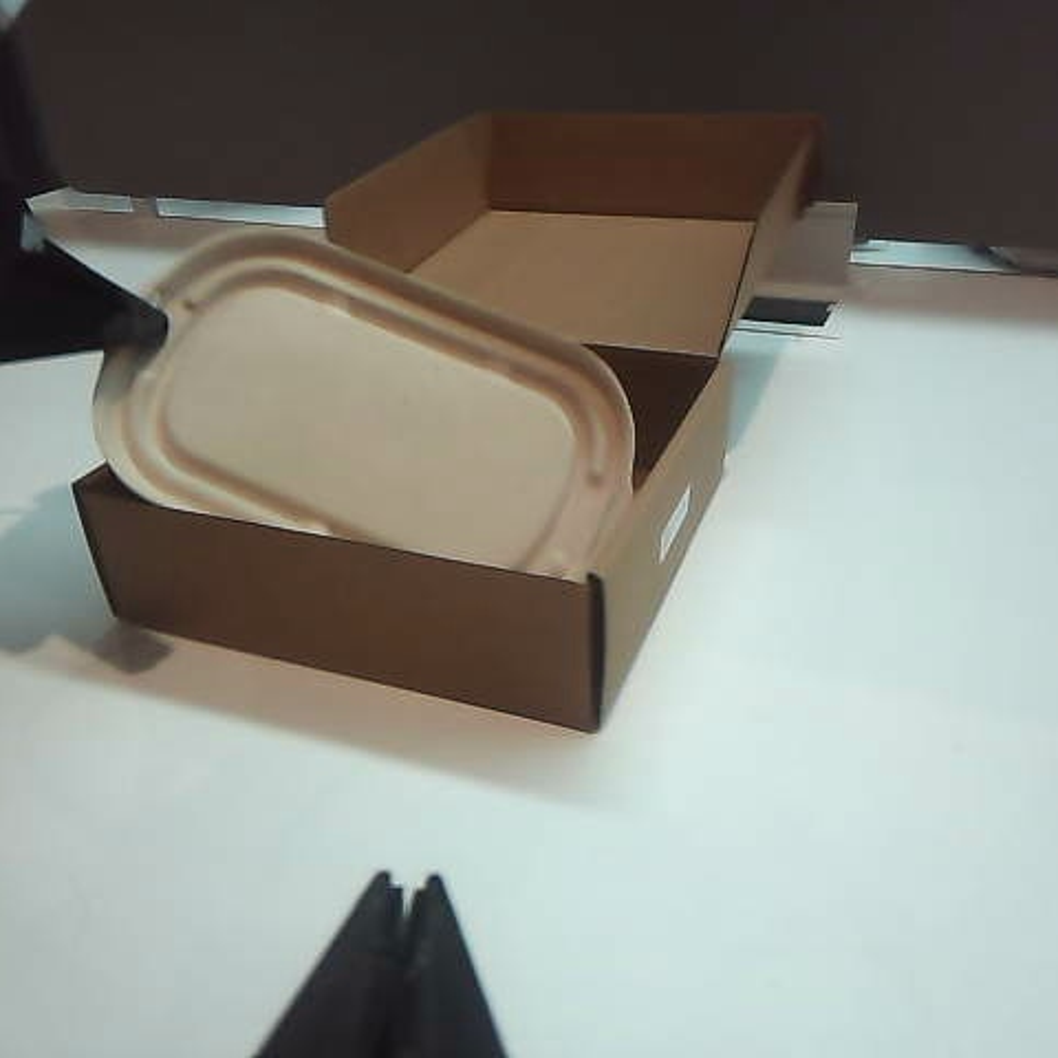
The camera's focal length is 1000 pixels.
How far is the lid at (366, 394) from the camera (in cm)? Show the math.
Physical size ~ 19.5 cm
Edge pixels: (112, 348), (630, 443)
Size in pixels = sqrt((630 - 112)**2 + (443 - 348)**2) = 527 px
Distance = focal length * physical size / size in pixels = 1000 * 19.5 / 527 = 37.0 cm
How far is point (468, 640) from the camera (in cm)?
32.8
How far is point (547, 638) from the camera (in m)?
0.313
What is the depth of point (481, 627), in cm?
32.1
